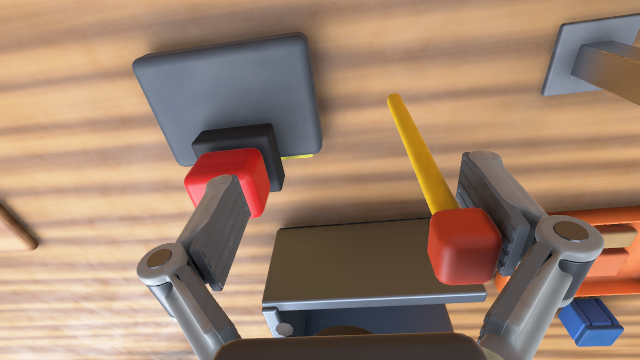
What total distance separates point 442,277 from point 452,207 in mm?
27

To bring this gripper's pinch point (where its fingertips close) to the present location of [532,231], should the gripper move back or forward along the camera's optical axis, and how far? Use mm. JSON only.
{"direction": "back", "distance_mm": 43}

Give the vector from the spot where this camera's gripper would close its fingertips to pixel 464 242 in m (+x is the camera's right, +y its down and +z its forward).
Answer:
(0.032, 0.017, -0.043)

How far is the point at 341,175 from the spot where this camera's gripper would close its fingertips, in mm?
180

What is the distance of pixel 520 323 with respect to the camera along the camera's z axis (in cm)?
6.6

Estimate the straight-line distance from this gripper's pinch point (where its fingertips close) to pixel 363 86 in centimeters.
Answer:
15.3

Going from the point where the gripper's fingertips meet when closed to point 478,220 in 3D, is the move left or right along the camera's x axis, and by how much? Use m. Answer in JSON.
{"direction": "right", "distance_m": 0.039}

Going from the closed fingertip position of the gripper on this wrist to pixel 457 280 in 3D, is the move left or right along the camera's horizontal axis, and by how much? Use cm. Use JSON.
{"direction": "right", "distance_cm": 3.4}

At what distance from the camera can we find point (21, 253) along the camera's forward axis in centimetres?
41.0

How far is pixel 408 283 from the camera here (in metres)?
0.270

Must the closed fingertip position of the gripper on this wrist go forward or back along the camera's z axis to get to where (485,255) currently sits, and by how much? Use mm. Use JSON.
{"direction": "back", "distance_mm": 43}

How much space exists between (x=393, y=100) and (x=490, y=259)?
141 millimetres

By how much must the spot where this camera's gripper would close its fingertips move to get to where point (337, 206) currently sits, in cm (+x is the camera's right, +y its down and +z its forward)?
(0.8, 2.8, 20.5)

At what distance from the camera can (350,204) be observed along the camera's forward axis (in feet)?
1.109

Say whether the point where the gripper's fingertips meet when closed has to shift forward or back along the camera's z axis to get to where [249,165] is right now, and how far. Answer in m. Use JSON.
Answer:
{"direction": "forward", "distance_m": 0.076}

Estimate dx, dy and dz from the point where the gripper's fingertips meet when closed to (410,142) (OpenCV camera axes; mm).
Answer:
(36, -22, 24)

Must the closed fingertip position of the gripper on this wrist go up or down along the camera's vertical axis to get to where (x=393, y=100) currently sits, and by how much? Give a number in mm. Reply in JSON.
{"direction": "up", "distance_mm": 58}

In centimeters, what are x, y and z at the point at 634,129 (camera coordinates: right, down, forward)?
(28.9, -4.6, 27.4)

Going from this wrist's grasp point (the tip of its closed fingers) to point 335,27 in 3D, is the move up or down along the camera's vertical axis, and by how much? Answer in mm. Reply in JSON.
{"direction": "up", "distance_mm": 122}
